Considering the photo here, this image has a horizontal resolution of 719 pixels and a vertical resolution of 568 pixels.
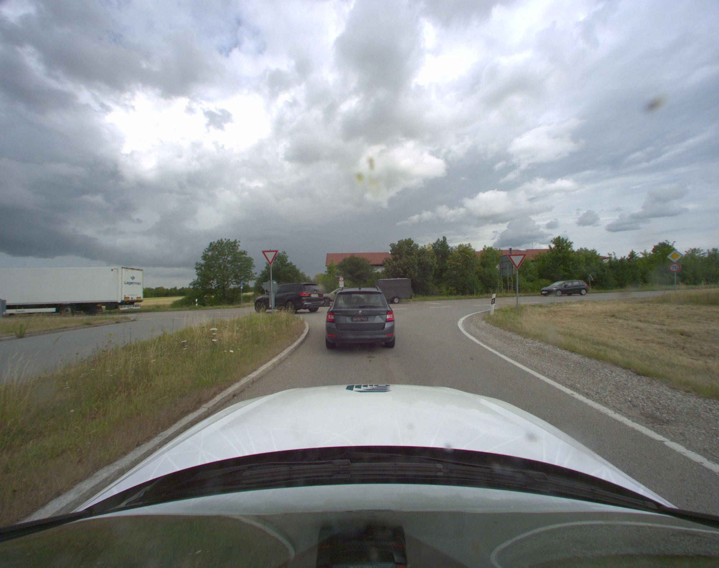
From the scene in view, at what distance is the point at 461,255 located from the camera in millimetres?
38338

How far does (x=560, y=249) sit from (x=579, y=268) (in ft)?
12.2

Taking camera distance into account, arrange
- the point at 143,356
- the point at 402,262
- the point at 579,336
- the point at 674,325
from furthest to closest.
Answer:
the point at 402,262, the point at 674,325, the point at 579,336, the point at 143,356

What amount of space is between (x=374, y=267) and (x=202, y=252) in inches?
1172

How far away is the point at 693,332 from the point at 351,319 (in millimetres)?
9208

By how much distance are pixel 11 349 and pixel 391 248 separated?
3420 cm

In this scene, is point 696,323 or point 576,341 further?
point 696,323

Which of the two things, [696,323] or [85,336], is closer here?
[696,323]

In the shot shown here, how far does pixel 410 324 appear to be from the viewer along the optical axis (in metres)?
10.1

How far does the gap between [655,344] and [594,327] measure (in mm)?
2394

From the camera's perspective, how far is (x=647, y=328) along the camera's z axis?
824 cm

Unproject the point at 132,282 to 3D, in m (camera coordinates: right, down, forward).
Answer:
(-19.33, 0.02, 22.41)

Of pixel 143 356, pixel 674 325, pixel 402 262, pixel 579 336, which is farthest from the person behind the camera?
pixel 402 262

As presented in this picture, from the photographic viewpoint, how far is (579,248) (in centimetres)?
4719

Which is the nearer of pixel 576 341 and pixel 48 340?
pixel 576 341

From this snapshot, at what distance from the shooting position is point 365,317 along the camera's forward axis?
5807mm

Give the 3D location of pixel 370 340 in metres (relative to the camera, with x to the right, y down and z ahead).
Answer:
(0.13, 1.22, 5.71)

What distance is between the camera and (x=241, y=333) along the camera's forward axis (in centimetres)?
773

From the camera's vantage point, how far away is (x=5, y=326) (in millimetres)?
10451

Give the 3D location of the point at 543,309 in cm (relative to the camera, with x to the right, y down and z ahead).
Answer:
(886, 131, 1329)

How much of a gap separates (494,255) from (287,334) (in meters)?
43.3

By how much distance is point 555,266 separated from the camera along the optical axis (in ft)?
133

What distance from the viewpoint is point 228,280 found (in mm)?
32057
